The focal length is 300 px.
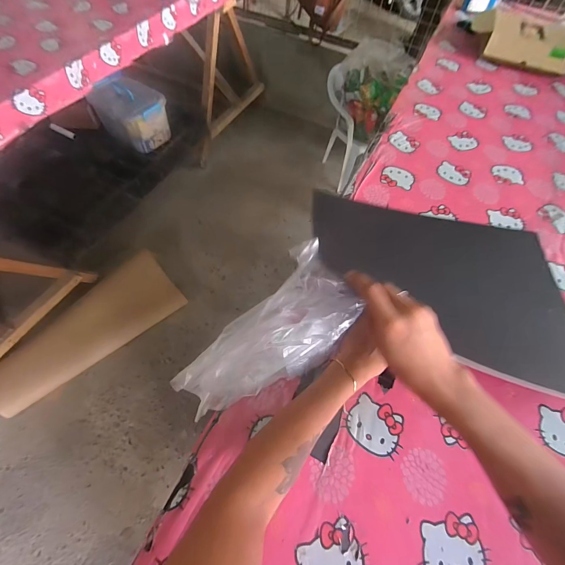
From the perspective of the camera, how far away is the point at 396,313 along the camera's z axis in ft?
1.005

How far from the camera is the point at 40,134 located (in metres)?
1.552

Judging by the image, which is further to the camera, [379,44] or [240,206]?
[240,206]

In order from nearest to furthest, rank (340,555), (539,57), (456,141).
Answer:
(340,555)
(456,141)
(539,57)

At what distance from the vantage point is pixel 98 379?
1.315 metres

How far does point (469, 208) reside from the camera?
0.711m

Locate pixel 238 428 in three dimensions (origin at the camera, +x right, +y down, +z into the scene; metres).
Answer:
(-0.065, 0.214, 0.442)

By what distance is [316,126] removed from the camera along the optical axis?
2.268m

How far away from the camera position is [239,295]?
153.3 cm

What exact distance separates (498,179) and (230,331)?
2.529 feet

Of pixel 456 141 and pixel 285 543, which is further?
pixel 456 141

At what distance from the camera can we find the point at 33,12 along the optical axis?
1.089m

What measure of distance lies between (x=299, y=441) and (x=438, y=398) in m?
0.167

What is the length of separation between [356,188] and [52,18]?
127.3 cm

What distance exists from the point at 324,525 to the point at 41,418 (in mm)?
1343

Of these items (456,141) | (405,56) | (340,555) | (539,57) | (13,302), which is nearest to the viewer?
(340,555)

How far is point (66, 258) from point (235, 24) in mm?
1577

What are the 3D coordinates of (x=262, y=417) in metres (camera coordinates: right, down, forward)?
(-0.029, 0.202, 0.452)

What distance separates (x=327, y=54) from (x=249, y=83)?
22.62 inches

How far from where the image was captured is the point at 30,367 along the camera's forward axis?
1274mm

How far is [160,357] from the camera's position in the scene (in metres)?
1.405

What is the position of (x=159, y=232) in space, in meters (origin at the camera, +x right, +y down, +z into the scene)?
(-0.698, -0.284, 1.716)

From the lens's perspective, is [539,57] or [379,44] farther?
[379,44]
